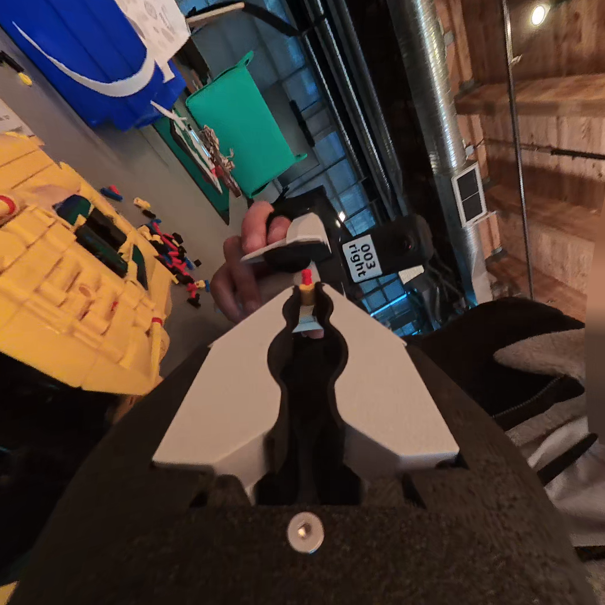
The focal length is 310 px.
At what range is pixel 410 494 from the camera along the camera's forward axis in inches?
2.27

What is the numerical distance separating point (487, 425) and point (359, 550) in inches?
1.66

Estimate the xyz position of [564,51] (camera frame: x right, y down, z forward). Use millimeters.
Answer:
(2206, -2084, 2629)

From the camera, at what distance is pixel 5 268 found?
92mm

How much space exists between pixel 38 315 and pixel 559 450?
354mm

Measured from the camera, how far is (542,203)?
11.685ft

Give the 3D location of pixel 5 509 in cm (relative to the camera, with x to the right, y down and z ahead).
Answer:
(-7.7, 5.4, 8.1)

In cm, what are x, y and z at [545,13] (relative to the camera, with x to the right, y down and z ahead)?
(192.8, -226.3, 249.6)

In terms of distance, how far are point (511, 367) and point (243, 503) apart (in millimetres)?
347

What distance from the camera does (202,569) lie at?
0.044m

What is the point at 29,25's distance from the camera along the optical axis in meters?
0.308

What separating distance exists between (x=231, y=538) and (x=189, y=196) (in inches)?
23.75

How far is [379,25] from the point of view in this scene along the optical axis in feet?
14.341

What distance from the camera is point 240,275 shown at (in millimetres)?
243

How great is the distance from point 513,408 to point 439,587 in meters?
0.304

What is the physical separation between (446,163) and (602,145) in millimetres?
1360

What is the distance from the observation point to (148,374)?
0.120 metres

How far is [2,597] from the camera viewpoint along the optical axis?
0.070m
